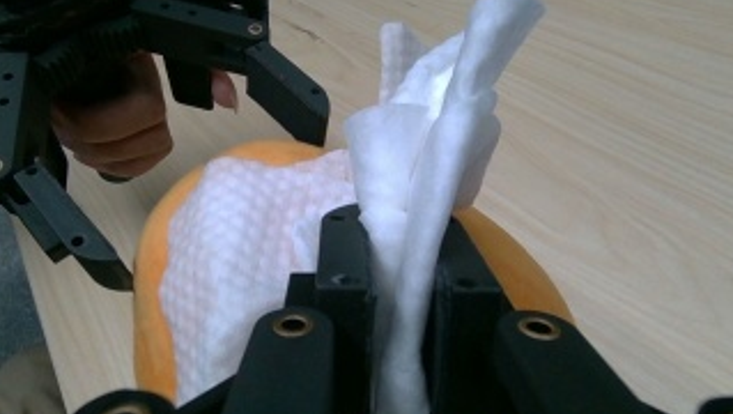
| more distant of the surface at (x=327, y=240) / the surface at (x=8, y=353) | the surface at (x=8, y=353) |
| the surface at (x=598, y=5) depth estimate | 37 centimeters |
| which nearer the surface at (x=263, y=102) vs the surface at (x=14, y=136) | the surface at (x=14, y=136) |
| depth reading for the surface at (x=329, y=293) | 7 centimeters |
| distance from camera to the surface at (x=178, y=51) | 18 centimeters |
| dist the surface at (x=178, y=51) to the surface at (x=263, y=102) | 4 centimeters |
